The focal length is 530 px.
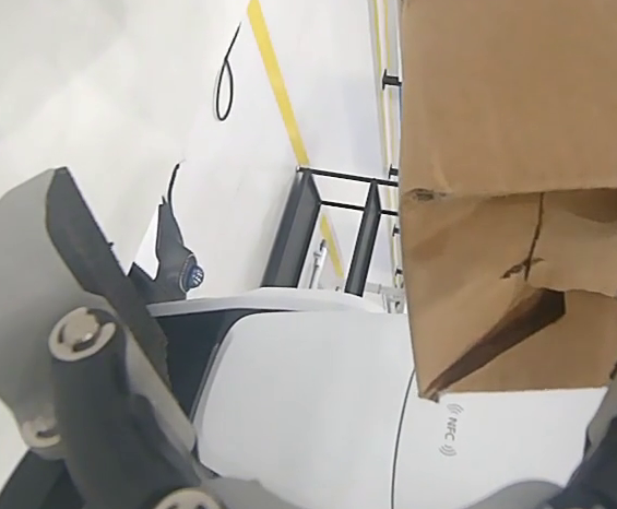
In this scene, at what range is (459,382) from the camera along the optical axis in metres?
0.143

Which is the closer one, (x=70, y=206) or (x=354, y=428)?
(x=70, y=206)

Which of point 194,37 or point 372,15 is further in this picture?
point 372,15

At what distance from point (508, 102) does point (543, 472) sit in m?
0.357

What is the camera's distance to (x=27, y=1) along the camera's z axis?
0.802 feet

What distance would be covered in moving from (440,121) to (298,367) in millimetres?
406

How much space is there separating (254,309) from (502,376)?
482 millimetres

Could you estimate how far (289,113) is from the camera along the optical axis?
2.395m

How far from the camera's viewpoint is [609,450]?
0.067 meters

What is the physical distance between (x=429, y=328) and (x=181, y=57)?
0.333 metres

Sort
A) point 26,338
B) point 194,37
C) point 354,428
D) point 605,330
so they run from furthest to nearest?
point 354,428 > point 194,37 > point 605,330 > point 26,338

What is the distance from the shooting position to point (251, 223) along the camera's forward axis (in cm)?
225.4

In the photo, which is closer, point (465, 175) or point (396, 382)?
point (465, 175)

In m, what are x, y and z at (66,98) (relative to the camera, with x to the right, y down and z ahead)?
(-0.129, -0.083, 0.288)

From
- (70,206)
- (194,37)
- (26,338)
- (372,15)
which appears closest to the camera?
(26,338)

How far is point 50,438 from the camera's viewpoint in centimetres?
8.5

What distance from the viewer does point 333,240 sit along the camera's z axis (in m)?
3.222

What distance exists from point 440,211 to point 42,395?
0.071 meters

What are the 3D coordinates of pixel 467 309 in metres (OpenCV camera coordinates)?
(0.038, 0.013, 0.124)

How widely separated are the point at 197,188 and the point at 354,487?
1.450m

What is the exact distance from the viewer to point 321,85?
2738 millimetres

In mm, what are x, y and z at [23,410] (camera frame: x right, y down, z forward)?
(-42, 23, 86)

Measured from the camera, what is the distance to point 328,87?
112.32 inches
